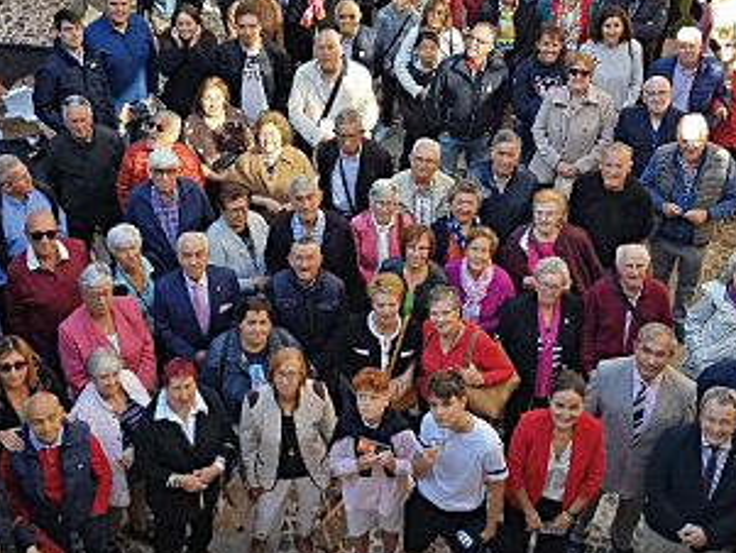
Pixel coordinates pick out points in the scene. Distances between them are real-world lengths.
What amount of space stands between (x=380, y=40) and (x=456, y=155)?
114cm

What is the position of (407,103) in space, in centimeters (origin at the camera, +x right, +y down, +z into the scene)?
(31, -136, 1012)

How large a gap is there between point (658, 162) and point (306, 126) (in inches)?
104

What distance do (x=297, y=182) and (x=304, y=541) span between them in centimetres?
231

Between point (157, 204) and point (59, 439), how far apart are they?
2.04 metres

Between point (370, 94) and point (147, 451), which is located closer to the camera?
point (147, 451)

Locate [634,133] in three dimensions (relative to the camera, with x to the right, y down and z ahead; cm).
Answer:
(192, -103, 927)

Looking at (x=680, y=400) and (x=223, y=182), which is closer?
(x=680, y=400)

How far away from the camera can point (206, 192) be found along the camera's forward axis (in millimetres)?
9072

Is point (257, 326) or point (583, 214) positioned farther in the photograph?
point (583, 214)

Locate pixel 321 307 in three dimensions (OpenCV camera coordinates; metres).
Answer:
(-0.28, 0.19, 7.89)

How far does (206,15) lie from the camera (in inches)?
530

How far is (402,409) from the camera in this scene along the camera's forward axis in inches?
319

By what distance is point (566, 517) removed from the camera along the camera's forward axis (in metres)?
7.24

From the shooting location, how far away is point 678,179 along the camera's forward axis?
886 cm

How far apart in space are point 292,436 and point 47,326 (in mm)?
1775

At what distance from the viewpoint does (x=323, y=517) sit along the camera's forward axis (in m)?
8.52

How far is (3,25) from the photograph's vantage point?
44.8 ft

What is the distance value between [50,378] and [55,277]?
2.21 ft

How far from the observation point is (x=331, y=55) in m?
9.51

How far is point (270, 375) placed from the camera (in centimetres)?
732
